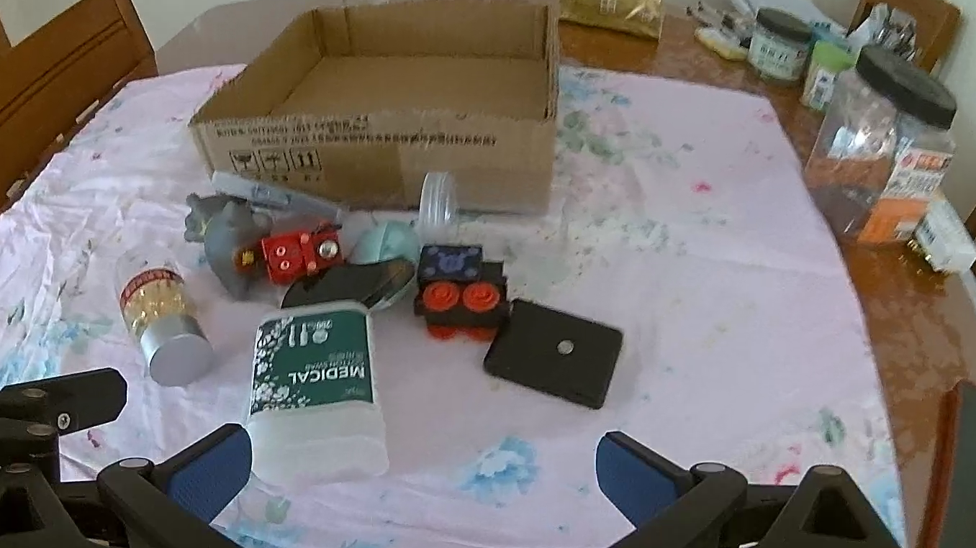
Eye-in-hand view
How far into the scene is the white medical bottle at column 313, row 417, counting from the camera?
It's about 9.2in away.
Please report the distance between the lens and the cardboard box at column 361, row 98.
Roughly 18.3in.
